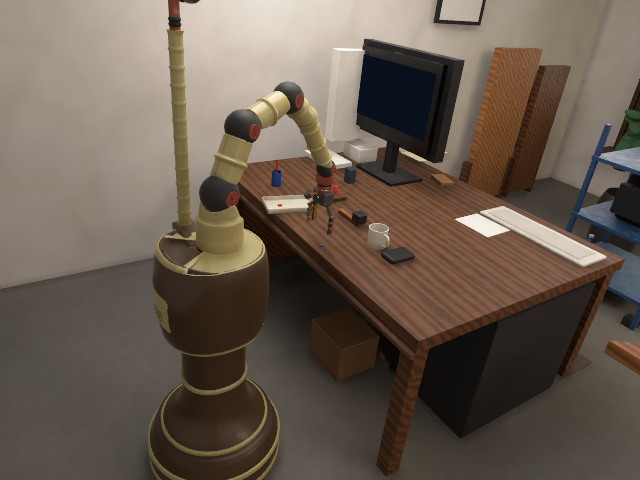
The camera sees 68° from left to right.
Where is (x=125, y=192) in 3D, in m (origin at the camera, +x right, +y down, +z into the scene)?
(-1.245, -0.304, 3.053)

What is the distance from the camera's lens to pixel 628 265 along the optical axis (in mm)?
3444

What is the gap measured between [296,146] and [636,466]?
9.058 ft

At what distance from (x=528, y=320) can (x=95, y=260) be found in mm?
2629

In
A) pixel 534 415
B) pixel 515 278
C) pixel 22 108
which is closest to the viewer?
pixel 515 278

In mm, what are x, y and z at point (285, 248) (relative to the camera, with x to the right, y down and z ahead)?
(-251, 62, 3476)

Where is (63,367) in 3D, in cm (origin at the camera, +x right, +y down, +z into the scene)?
(-129.0, 64.1, 239.9)

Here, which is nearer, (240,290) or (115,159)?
(240,290)

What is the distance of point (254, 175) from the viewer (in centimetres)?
285.3

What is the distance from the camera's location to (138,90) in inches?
111.05

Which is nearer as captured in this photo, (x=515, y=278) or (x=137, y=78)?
(x=515, y=278)

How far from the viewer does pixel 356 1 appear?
3313 millimetres

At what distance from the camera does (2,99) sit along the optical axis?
2489mm

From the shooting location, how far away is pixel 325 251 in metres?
2.124

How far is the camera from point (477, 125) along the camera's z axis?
4.318 meters

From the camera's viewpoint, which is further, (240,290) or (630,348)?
(630,348)

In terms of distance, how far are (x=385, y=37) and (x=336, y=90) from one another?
933mm

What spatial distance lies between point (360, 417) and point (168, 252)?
4.214 ft

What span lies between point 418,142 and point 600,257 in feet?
3.579

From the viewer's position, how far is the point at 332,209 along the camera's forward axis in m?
2.523

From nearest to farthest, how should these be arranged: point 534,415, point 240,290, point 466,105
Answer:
point 240,290 < point 534,415 < point 466,105

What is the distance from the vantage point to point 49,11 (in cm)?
242.8

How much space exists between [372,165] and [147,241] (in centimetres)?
162.0
